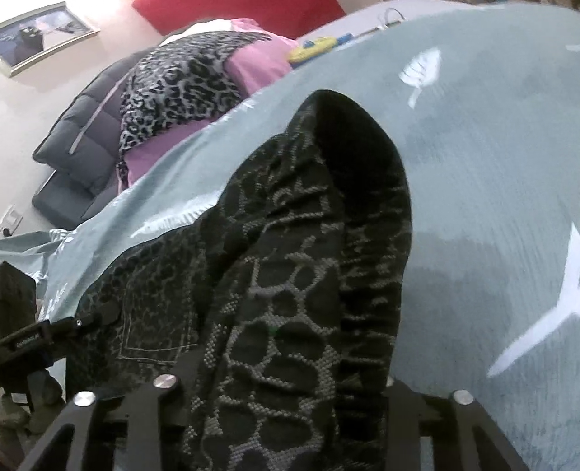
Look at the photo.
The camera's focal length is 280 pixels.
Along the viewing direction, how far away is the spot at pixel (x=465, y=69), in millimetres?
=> Looks like 195mm.
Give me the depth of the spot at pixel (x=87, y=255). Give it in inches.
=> I'd estimate 18.2in.
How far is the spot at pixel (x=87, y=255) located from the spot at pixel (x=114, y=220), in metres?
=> ~0.116m
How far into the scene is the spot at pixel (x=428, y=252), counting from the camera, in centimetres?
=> Somewhere near 14.0cm.
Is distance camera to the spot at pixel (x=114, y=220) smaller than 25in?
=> yes
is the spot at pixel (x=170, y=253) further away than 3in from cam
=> yes
